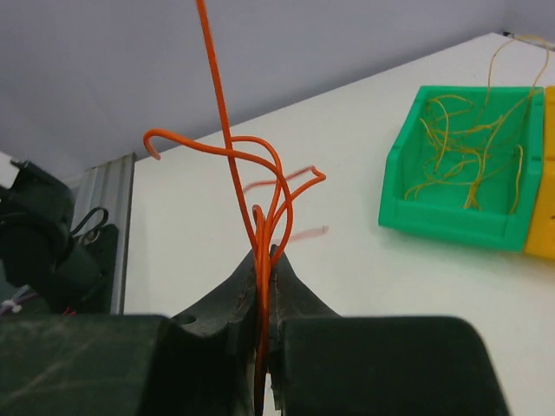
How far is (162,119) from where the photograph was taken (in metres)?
0.585

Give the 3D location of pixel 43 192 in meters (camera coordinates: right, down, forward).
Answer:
(-0.217, -0.016, 0.313)

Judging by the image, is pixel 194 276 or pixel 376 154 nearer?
pixel 194 276

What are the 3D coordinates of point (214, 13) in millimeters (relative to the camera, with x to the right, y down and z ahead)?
(-97, -295, 508)

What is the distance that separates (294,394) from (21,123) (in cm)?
66.1

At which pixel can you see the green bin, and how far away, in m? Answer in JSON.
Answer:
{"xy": [451, 221], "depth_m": 0.298}

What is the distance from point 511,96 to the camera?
1.147 feet

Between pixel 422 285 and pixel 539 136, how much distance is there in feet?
0.534

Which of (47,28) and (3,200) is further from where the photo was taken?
(47,28)

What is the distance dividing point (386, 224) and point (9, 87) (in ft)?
1.830

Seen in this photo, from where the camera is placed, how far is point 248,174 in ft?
1.604

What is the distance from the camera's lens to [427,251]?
0.326m

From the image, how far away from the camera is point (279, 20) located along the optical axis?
1.766 feet

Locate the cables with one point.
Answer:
[215,86]

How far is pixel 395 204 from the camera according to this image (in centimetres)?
32.0

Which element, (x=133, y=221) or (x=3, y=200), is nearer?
(x=3, y=200)

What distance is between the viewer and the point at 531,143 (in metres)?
0.287

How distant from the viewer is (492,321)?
0.266 metres

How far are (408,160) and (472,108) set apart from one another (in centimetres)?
10.2
